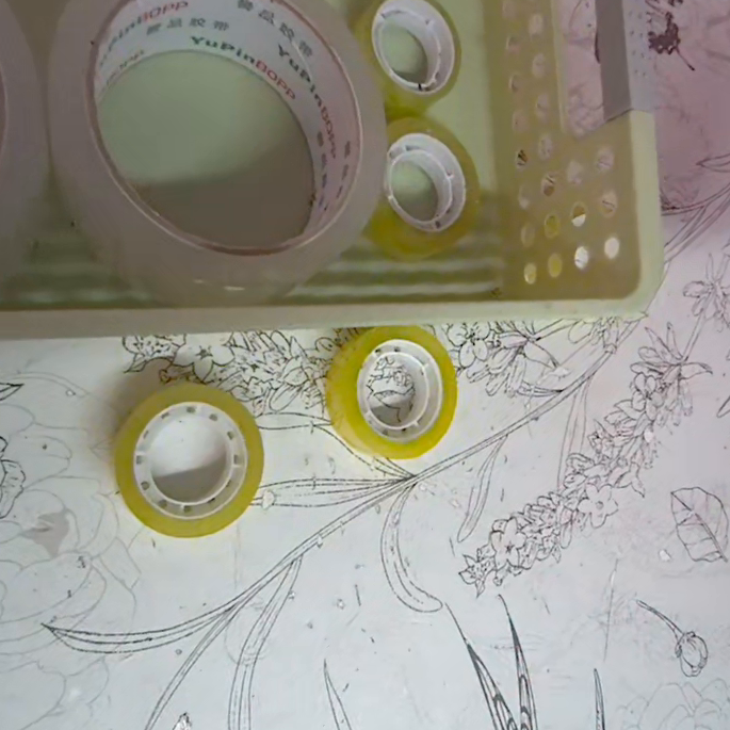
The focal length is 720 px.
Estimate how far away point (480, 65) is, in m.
0.311
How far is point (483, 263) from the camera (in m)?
0.301
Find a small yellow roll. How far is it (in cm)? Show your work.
Position in the image: (394, 370)
Edges: (326, 392), (456, 392)
Apparent span = 456 - 326 = 130 px
True span ≈ 5.0 cm
Depth = focal length * true span / apparent span = 720 * 5.0 / 130 = 27.7 cm
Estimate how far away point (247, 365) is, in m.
0.261
